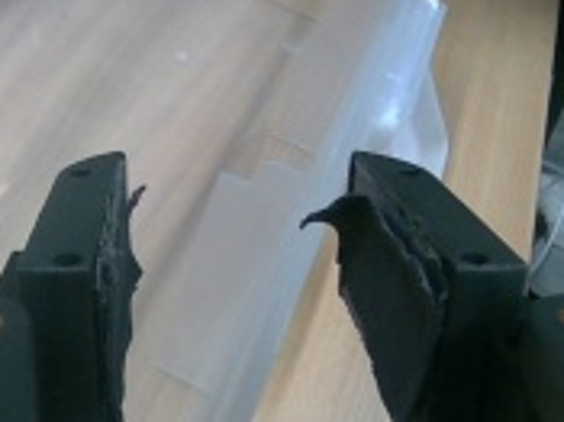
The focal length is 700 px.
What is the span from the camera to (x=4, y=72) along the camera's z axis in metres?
0.275

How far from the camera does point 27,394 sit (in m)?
0.062

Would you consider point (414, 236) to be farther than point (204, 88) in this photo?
No

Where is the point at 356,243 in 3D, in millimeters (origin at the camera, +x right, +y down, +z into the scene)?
(11, 5, 108)

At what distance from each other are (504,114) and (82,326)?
1.042 ft

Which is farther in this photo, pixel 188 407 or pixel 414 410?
pixel 188 407

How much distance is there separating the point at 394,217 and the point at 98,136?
0.642 feet

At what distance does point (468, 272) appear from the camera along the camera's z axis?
81mm

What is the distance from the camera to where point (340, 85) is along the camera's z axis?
33.6 centimetres

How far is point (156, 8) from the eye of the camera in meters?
0.331

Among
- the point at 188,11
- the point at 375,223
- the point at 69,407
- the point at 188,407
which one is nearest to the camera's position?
the point at 69,407

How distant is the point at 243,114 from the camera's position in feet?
0.994

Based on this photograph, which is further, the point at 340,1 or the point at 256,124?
the point at 340,1

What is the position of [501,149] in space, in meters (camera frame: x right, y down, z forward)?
(0.100, -0.028, 0.343)

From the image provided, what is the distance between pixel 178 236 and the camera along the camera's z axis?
25.2 cm

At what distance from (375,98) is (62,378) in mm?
115

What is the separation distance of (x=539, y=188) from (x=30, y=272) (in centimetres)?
32.7

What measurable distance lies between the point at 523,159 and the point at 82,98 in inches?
8.03

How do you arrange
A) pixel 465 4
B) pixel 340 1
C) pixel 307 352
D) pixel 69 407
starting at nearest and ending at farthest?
pixel 69 407
pixel 307 352
pixel 340 1
pixel 465 4

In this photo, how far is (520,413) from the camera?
81 mm

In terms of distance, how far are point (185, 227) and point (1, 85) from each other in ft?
0.319

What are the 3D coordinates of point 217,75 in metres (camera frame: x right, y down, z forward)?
(-0.030, -0.061, 0.314)

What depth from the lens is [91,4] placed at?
31.9 cm
